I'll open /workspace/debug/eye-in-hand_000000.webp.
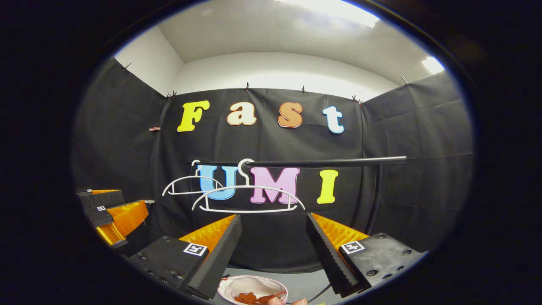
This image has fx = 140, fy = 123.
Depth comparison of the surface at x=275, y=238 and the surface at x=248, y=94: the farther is the surface at x=248, y=94.
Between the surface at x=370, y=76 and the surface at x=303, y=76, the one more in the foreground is the surface at x=303, y=76.
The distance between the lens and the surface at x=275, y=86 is 1230 millimetres.
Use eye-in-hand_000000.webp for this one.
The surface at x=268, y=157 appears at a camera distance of 984 millimetres.
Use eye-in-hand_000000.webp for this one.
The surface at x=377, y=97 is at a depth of 950 millimetres.
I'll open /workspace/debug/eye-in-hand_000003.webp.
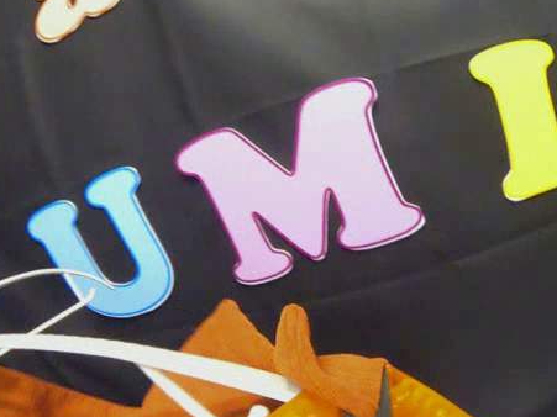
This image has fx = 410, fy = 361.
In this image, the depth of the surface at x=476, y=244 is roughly 623 millimetres.
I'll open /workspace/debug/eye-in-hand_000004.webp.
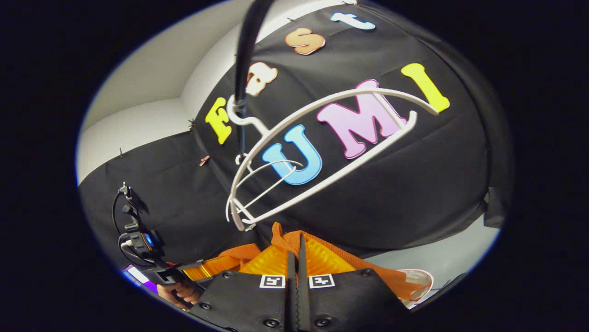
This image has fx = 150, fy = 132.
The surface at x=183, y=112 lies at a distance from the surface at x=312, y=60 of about 1464 millimetres.
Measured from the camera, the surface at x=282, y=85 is 670 millimetres away.
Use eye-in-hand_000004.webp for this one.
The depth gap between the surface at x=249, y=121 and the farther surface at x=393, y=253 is 664 millimetres.
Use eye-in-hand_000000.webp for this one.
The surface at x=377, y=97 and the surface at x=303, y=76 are 930 millimetres apart.
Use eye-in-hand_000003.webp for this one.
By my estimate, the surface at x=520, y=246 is 611 millimetres from the camera.
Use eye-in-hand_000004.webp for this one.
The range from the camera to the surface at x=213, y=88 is 930 millimetres.
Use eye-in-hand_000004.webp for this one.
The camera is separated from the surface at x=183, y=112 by 1158 millimetres.
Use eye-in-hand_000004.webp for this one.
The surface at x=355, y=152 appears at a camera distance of 661 millimetres.
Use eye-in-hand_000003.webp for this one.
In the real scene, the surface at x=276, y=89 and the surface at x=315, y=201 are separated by 218 millimetres, point to point.
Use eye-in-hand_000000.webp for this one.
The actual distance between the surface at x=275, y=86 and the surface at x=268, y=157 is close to 864 millimetres.
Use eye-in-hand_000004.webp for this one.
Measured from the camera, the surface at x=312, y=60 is 555 millimetres away.
